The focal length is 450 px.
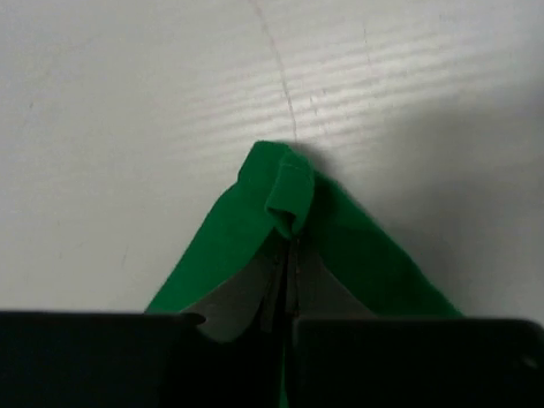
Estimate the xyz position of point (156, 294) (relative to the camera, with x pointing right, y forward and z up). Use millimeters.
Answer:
(-43, 175, -34)

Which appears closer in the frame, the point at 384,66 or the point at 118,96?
the point at 384,66

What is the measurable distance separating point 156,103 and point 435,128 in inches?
3.84

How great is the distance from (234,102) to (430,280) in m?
0.090

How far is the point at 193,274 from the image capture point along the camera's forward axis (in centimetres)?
16.4

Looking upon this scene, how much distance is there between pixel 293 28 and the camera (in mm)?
146

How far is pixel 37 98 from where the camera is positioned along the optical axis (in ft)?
0.588

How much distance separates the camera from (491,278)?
14.1cm

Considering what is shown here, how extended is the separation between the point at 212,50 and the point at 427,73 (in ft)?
0.238

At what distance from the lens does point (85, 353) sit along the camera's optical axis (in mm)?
34

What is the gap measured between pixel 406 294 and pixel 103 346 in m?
0.126

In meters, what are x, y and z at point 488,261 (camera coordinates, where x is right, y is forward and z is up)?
(0.070, 0.141, -0.019)

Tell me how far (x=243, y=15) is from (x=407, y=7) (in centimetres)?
5.4

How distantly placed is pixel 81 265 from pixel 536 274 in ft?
0.547

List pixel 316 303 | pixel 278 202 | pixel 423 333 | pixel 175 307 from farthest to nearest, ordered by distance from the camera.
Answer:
pixel 175 307
pixel 278 202
pixel 316 303
pixel 423 333

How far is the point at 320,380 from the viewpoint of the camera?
31 millimetres

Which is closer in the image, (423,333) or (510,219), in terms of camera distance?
(423,333)

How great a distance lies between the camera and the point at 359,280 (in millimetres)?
148

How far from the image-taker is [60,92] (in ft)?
0.577

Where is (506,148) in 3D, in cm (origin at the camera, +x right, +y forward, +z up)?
(7.3, 13.3, 1.7)

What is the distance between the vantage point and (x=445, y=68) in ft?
0.442

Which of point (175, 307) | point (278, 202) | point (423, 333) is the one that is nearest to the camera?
point (423, 333)

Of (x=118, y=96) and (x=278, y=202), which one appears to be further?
(x=118, y=96)
